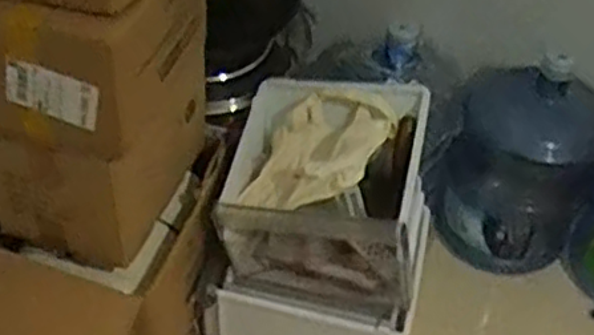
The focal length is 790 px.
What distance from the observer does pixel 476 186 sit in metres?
1.476

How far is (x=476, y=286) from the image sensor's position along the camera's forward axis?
153.2 cm

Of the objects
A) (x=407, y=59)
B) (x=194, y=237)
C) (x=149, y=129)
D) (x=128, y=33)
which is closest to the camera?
(x=128, y=33)

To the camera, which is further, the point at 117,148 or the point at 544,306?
the point at 544,306

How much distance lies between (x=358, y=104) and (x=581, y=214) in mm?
473

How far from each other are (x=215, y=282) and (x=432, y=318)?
18.13 inches

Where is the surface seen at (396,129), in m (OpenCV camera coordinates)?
(0.153, -0.059, 1.259)

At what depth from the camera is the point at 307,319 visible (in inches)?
52.59

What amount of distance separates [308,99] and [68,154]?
1.406 ft

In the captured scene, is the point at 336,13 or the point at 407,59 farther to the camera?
the point at 336,13

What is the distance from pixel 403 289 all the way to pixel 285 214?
0.215 metres

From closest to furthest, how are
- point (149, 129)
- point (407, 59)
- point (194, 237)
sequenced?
point (149, 129) < point (194, 237) < point (407, 59)

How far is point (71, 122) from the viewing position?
98.4cm

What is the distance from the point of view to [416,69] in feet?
4.543

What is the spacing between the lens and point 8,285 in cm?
115.9

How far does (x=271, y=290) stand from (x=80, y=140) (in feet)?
1.468

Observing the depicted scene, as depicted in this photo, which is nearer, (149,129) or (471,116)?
(149,129)

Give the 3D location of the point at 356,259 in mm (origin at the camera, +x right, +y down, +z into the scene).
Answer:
(92, 145, 1271)

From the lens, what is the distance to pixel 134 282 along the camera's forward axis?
117.3 centimetres

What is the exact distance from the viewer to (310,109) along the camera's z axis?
1297 millimetres

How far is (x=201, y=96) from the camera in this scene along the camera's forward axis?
48.02 inches

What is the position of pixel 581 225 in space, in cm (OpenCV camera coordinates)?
(50.0, 10.2, 147.9)

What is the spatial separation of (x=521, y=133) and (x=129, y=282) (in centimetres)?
72.4
